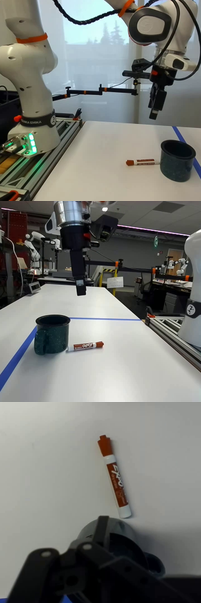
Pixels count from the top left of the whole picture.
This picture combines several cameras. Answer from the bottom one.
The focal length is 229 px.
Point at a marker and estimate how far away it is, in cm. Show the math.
Location: (116, 479)
Edges: (102, 435), (126, 518)
Size in the image = √((126 − 102)² + (518 − 435)²) = 86 px
Physical size ≈ 12.8 cm
Distance from the camera = focal length × physical size ÷ size in the image = 229 × 12.8 ÷ 86 = 34.1 cm
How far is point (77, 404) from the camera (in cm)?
32.1
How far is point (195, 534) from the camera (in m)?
0.37
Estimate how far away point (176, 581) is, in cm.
9.4
